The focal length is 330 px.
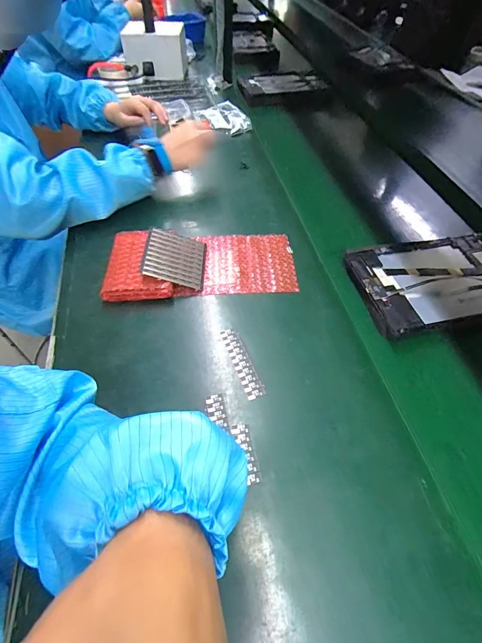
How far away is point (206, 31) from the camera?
3.669 feet

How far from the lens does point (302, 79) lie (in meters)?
0.897

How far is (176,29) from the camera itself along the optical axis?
88.4cm

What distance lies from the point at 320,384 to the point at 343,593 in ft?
0.614

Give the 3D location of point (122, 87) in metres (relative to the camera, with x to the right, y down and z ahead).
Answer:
(-0.324, -0.638, 0.889)

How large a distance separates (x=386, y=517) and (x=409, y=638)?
0.081m

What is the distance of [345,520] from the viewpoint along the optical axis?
303 mm

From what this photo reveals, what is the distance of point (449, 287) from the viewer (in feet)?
1.533

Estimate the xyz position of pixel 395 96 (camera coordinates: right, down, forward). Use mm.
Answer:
(504, -732, 1063)

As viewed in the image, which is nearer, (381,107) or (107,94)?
(107,94)

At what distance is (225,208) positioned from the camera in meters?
0.628

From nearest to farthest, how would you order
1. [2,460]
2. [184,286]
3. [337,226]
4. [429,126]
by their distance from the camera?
[2,460], [184,286], [429,126], [337,226]

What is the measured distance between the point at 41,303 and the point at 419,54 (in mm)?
1296

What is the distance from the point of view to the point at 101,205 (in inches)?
19.93

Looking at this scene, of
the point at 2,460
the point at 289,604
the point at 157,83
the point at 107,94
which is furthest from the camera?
the point at 157,83

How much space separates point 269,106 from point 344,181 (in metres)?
0.434

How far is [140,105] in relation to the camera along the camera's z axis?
607mm

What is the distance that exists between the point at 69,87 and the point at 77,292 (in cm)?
53.8

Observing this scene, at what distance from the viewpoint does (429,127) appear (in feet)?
3.353

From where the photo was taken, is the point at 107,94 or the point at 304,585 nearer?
the point at 304,585

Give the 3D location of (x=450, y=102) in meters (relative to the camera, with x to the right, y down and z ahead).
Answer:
(0.620, -0.648, 0.965)

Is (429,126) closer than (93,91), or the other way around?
(93,91)

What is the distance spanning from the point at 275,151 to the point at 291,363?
780mm
